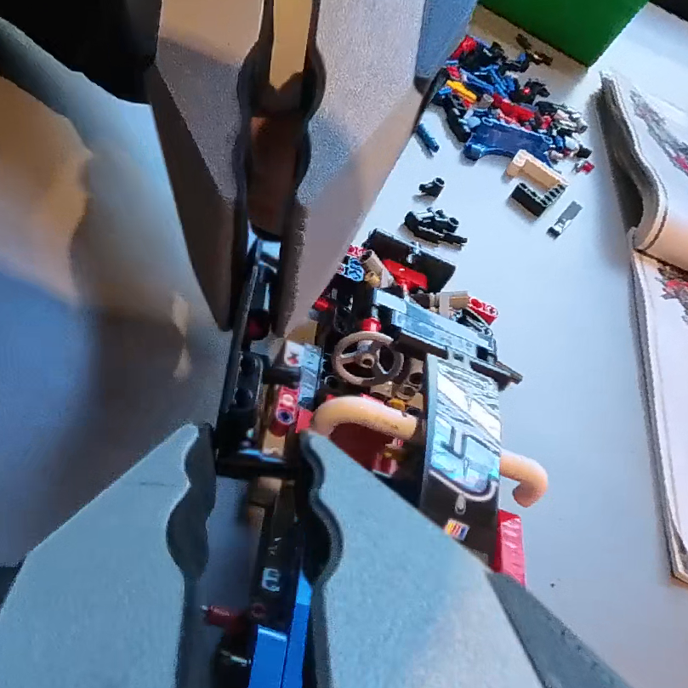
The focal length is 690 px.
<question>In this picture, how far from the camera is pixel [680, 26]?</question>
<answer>~0.905 m</answer>
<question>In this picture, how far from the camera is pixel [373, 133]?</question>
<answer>~0.168 m</answer>
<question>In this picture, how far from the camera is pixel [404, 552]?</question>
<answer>~0.096 m</answer>
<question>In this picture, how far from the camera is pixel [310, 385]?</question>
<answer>~0.235 m</answer>
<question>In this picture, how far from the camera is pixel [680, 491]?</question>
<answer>~0.345 m</answer>
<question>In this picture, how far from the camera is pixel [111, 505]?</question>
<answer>~0.101 m</answer>
